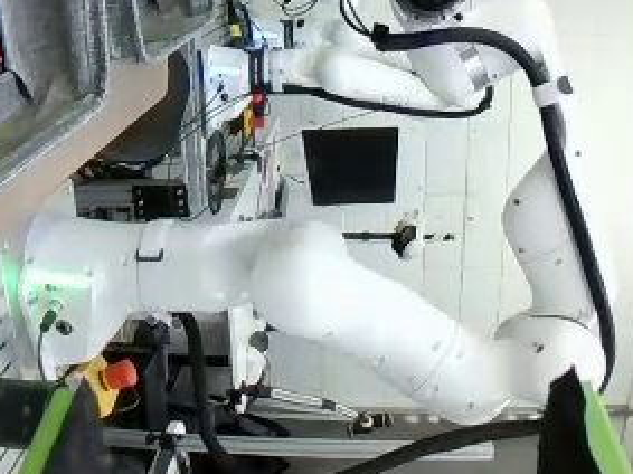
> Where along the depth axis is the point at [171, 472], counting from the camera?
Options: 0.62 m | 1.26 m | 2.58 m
1.26 m
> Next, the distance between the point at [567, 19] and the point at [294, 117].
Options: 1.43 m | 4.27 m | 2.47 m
1.43 m
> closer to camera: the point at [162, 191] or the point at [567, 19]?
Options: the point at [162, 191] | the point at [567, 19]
the point at [162, 191]
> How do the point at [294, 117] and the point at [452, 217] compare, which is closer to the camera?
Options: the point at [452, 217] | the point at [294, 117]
the point at [294, 117]
